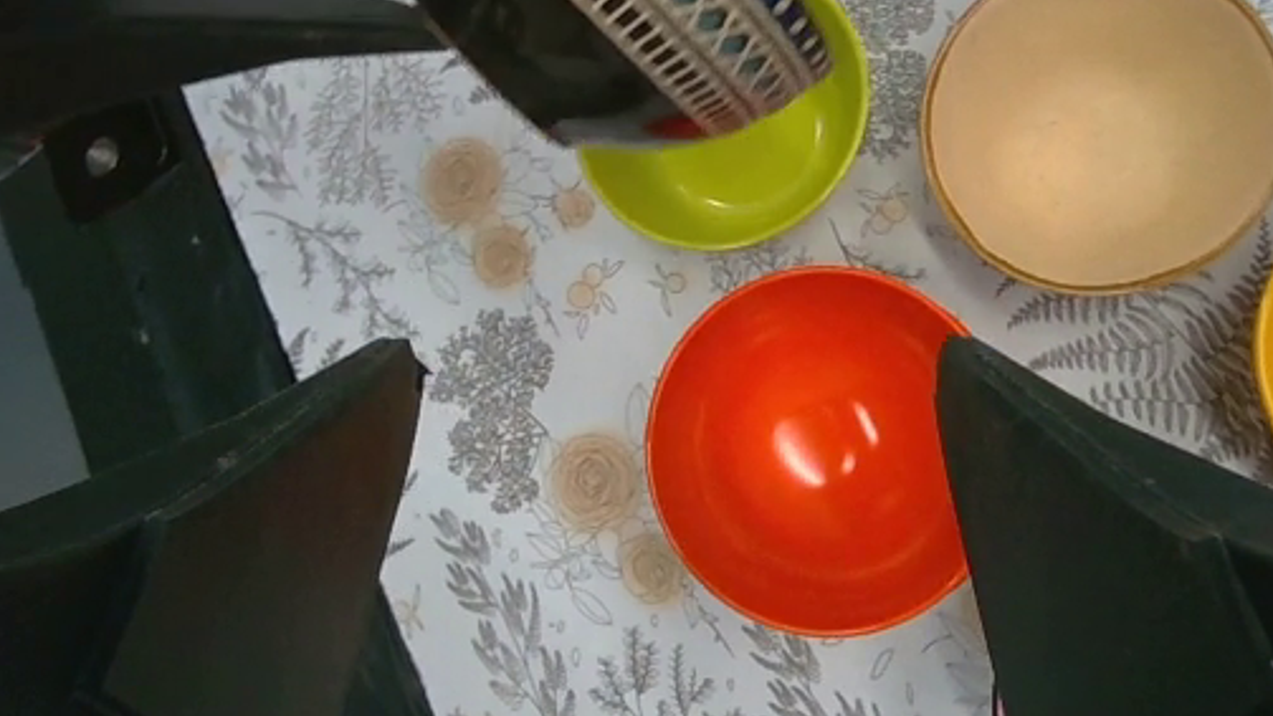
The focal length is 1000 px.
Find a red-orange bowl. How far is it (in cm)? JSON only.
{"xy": [793, 449], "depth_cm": 35.3}
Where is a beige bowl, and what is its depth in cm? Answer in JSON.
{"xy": [1107, 120], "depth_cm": 36.4}
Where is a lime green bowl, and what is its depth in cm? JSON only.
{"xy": [730, 193], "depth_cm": 40.3}
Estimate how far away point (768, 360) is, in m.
0.356
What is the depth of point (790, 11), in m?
0.192
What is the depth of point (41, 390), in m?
0.500
